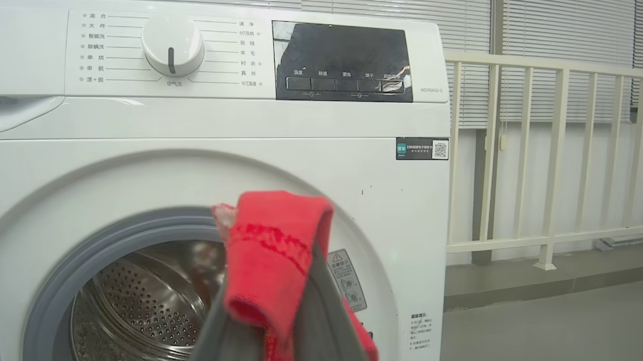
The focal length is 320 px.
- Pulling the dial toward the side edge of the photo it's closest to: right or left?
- Left.
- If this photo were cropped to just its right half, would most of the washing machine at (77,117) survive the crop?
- No.
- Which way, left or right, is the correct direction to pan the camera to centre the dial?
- Left.
